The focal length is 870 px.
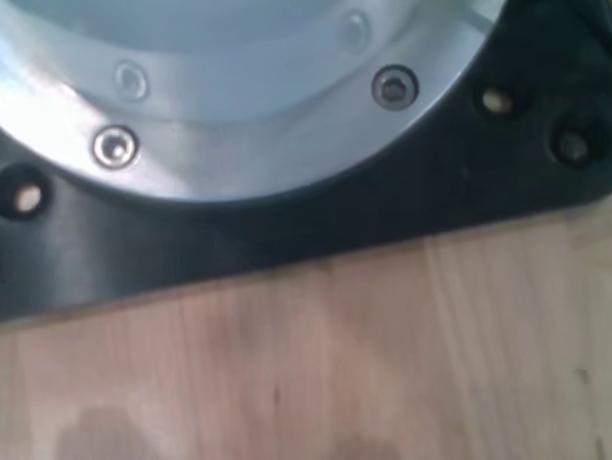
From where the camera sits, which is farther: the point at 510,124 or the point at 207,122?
the point at 510,124

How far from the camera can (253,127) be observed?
0.140m

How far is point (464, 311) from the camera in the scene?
17.4cm

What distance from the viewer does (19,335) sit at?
6.86 inches

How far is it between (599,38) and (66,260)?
0.110m

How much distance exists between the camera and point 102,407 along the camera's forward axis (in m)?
0.172

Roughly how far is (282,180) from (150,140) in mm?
25

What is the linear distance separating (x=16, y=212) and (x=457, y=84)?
9.0 centimetres

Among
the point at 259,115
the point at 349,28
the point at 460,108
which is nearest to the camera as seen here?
the point at 349,28

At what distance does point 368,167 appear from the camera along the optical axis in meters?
0.161

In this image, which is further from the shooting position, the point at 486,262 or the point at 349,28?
the point at 486,262

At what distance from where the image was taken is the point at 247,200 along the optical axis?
0.158 metres

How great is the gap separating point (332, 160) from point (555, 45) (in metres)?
0.052

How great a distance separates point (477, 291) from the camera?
17.4cm

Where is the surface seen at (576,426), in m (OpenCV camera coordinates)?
(0.052, 0.038, 0.170)

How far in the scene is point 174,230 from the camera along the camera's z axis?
0.535ft

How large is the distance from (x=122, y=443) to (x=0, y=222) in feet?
0.165

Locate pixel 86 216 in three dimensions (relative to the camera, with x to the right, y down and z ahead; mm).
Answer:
(-44, -3, 174)

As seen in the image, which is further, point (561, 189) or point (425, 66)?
point (561, 189)

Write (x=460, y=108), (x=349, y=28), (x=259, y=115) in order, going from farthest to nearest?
(x=460, y=108), (x=259, y=115), (x=349, y=28)

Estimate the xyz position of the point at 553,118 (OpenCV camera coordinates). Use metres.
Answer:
(0.048, -0.022, 0.175)

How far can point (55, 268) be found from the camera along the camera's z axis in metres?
0.172
